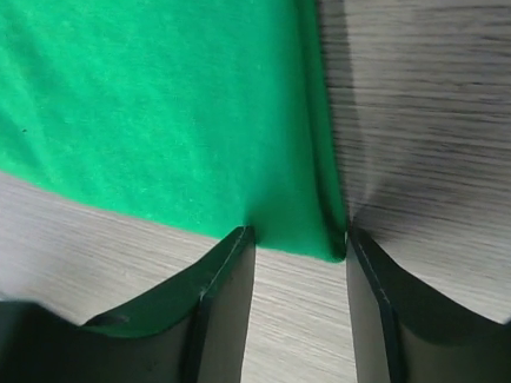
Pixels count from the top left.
The lateral move that lines the hand up with the green cloth seen at (x=125, y=50) is 0.05 m left.
The approach depth from the fingertips to the green cloth seen at (x=125, y=50) is about 0.04 m.
